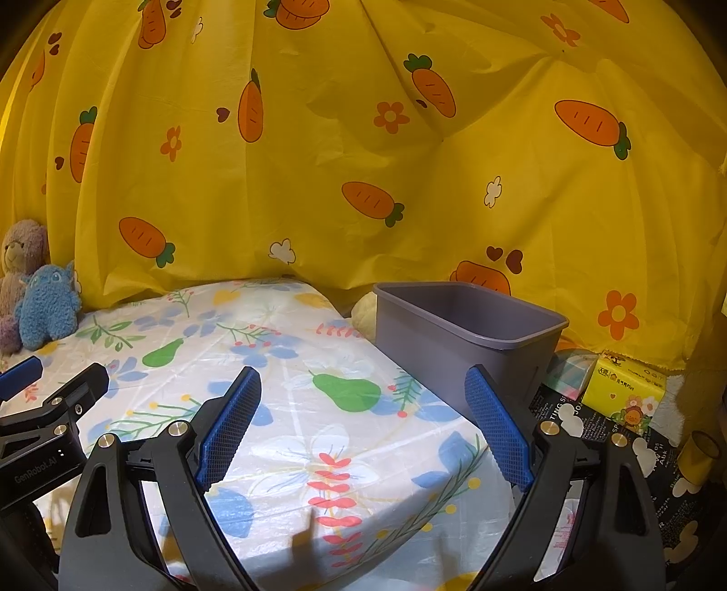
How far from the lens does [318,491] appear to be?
180 mm

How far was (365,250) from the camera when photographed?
0.705 metres

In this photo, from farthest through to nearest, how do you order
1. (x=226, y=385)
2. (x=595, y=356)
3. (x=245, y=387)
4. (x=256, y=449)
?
1. (x=595, y=356)
2. (x=226, y=385)
3. (x=256, y=449)
4. (x=245, y=387)

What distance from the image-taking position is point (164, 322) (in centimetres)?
44.6

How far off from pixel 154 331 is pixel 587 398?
2.508 feet

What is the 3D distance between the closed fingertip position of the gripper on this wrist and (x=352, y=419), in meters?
0.159

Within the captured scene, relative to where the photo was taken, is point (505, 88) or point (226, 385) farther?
point (505, 88)

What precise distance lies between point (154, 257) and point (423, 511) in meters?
0.702

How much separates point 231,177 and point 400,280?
0.491 meters

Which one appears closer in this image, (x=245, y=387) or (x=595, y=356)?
(x=245, y=387)

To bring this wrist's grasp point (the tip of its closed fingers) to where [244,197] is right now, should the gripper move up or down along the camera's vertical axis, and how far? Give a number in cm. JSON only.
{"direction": "up", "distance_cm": 23.1}

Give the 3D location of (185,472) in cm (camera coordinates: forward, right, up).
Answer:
(5.2, -4.6, -4.5)

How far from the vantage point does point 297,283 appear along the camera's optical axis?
24.19 inches

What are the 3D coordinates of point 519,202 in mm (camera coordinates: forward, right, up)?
(466, 310, 186)

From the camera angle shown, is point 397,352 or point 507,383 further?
point 397,352

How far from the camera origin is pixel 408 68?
0.459 metres

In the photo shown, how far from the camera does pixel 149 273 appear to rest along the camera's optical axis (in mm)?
537

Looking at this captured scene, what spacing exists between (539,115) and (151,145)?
81.9cm

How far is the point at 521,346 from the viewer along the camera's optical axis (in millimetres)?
238

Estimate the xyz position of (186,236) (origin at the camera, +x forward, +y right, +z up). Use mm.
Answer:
(529, -390, 137)

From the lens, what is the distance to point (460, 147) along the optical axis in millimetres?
580

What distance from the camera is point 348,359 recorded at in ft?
1.204

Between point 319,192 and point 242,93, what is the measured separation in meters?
0.298

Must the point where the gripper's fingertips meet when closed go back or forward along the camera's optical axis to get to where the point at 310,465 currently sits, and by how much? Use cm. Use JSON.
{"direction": "forward", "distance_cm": 7.6}

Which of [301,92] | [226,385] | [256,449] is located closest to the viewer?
[256,449]

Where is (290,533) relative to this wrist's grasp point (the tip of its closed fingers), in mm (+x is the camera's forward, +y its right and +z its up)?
(12, -51, -130)

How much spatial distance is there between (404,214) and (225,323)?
1.638ft
